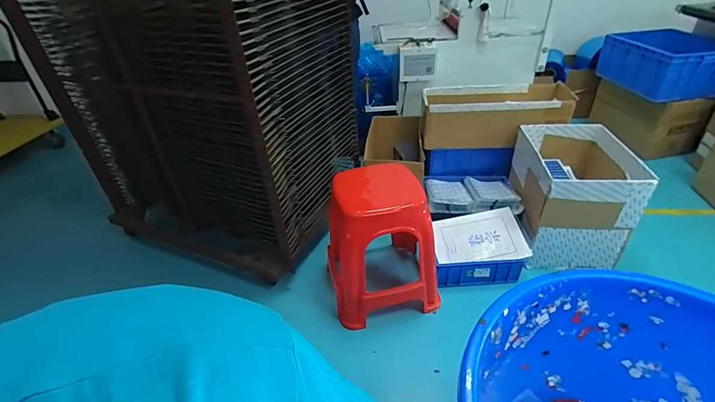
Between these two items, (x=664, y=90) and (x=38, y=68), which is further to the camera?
(x=664, y=90)

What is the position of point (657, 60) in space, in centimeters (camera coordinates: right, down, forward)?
(139.4, -65.3, 167.7)

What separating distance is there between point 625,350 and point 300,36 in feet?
3.762

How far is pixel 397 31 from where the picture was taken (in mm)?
1912

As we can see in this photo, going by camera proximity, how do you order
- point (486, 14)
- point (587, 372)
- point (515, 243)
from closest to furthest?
point (587, 372) → point (515, 243) → point (486, 14)

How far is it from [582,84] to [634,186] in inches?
49.33

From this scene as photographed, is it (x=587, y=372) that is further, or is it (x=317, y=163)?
(x=317, y=163)

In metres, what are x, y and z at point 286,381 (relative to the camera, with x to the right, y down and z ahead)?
(-0.027, 0.068, 0.136)

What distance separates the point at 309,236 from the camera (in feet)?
4.870

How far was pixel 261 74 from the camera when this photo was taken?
3.222ft

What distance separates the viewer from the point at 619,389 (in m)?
0.762

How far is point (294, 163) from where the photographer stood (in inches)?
49.23

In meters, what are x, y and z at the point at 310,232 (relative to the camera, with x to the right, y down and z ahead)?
(-0.194, 0.130, 1.483)

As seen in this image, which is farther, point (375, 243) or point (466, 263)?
point (375, 243)

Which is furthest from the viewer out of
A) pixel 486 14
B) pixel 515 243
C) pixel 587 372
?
pixel 486 14

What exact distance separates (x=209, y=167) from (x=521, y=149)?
1.194 metres

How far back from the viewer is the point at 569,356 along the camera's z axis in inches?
30.06

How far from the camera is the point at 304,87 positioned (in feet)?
3.902

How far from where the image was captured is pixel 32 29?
4.293 feet

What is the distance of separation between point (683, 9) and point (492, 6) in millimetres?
897

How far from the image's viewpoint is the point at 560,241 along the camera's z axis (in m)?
1.289

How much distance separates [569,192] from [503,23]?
3.503ft

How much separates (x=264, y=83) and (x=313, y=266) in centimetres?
77.8
